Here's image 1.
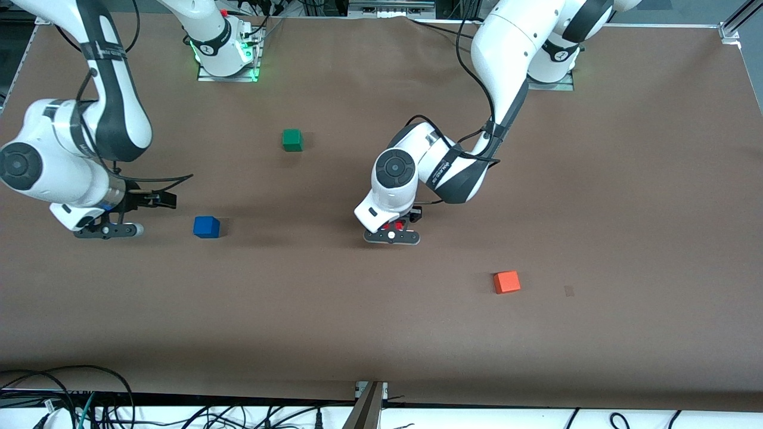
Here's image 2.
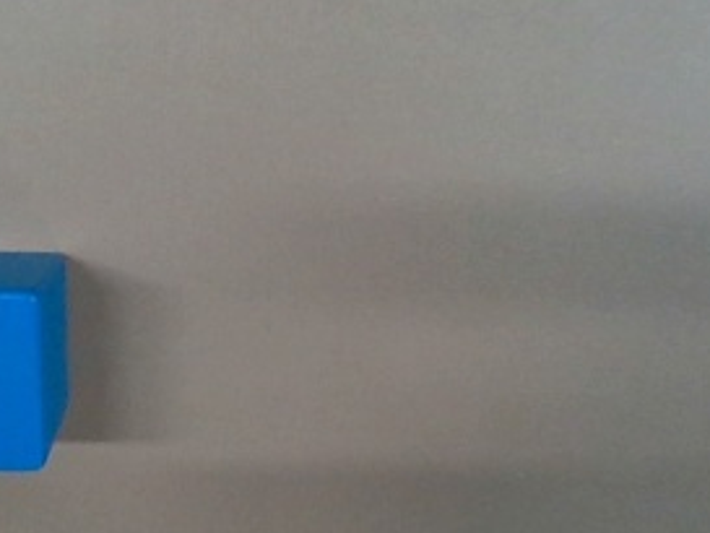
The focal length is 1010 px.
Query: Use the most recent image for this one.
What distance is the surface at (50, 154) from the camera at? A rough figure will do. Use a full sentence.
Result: The depth of the surface at (50, 154) is 28 cm.
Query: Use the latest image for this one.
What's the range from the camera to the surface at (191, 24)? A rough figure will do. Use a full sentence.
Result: The depth of the surface at (191, 24) is 28 cm.
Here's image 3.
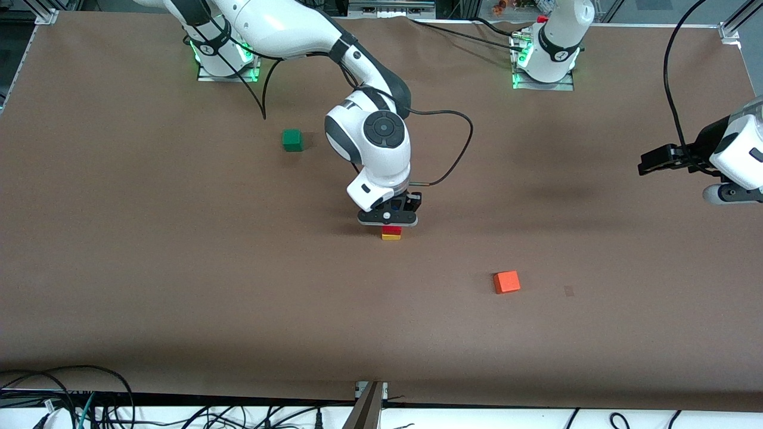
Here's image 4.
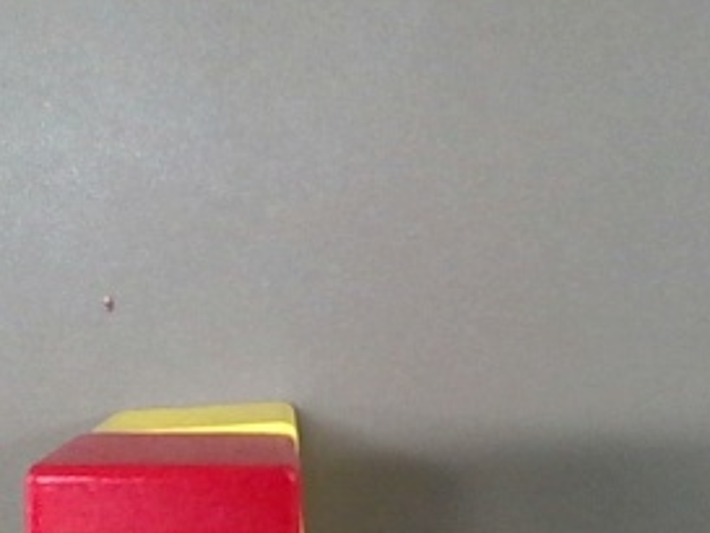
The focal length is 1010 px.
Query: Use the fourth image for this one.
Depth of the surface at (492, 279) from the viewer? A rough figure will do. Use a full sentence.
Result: The distance between the lens and the surface at (492, 279) is 28 cm.
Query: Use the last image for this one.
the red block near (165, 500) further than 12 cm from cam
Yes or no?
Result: Yes.
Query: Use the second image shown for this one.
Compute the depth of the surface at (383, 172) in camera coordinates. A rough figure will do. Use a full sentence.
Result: The camera is separated from the surface at (383, 172) by 30 cm.
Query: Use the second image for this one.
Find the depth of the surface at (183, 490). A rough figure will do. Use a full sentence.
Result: The surface at (183, 490) is at a depth of 31 cm.
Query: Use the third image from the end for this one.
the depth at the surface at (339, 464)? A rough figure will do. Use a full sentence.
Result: The surface at (339, 464) is at a depth of 32 cm.
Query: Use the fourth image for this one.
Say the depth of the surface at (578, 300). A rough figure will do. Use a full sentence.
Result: The photo places the surface at (578, 300) at a depth of 28 cm.
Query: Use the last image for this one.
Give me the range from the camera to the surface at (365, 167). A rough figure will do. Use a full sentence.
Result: Relative to the camera, the surface at (365, 167) sits at a depth of 28 cm.
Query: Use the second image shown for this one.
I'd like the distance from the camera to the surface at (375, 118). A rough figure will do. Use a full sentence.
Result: Along the camera's viewing axis, the surface at (375, 118) is 30 cm out.
